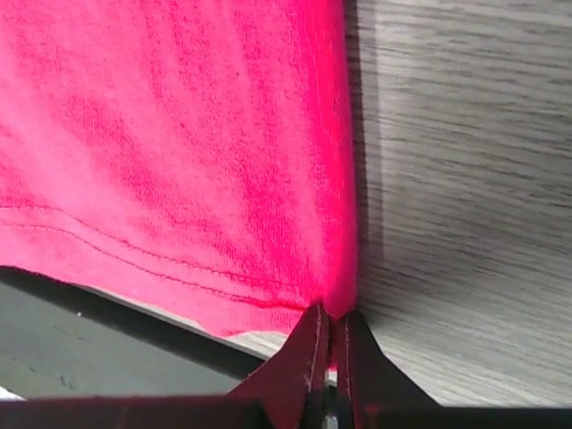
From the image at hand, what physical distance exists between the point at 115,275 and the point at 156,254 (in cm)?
2.6

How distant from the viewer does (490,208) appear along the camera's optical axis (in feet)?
0.35

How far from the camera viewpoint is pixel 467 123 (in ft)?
0.33

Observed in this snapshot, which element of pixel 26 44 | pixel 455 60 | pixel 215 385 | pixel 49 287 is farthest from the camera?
pixel 49 287

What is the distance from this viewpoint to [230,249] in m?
0.15

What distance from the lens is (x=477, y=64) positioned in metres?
0.10

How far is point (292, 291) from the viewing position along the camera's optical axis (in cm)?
14.4

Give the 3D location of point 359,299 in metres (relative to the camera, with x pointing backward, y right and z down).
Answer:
(-0.142, 0.020, 0.023)

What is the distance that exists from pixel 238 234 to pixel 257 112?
3.6 centimetres

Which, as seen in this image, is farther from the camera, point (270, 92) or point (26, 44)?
point (26, 44)

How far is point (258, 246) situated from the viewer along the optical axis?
0.14 meters

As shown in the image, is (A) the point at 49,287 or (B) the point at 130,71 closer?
(B) the point at 130,71

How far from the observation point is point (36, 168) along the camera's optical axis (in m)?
0.18

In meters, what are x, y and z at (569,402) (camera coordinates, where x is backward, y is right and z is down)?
(-0.121, 0.070, 0.046)

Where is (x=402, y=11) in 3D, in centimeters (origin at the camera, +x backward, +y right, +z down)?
(-9.7, 2.1, -3.7)

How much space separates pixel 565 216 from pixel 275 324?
8.6 centimetres

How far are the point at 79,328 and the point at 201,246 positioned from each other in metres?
0.12

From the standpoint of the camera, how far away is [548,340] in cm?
11.6

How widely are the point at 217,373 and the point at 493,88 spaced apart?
14.7 cm

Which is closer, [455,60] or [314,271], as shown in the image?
[455,60]

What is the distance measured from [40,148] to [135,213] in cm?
3.6

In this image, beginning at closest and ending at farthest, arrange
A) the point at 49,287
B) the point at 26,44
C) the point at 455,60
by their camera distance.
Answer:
the point at 455,60 → the point at 26,44 → the point at 49,287

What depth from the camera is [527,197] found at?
10.2 centimetres
